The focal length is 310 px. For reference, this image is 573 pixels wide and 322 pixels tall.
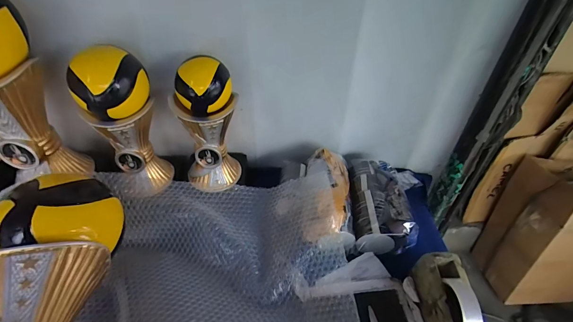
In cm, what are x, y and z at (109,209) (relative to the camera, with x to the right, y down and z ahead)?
(-29.7, 8.2, 51.5)

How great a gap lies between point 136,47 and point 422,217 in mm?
701

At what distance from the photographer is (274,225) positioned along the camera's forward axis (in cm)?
62.3

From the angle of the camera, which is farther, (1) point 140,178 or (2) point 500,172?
(2) point 500,172

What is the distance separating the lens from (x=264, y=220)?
2.091ft

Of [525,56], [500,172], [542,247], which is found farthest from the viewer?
[500,172]

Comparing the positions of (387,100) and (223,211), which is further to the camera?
(387,100)

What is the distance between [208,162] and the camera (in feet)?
2.106

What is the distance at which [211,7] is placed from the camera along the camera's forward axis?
0.569 m

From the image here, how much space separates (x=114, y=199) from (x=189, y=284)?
19.8cm

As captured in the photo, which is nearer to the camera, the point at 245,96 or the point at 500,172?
the point at 245,96

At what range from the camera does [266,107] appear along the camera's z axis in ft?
2.301

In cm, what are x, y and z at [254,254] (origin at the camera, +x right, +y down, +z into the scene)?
(-6.2, 18.0, 58.9)

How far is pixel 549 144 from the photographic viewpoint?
1.135 meters

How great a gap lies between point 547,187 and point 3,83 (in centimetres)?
143.2

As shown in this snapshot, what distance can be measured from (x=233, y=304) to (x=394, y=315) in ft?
0.900

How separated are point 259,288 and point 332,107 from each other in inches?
16.15

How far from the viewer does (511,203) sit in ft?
3.900

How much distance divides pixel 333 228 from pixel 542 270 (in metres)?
1.159

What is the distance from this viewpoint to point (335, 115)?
711mm

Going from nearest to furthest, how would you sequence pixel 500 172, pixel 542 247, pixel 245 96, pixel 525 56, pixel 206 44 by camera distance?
pixel 525 56, pixel 206 44, pixel 245 96, pixel 542 247, pixel 500 172

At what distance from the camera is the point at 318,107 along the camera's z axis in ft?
2.304

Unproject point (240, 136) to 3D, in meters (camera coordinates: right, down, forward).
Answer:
(-0.111, -0.059, 0.737)
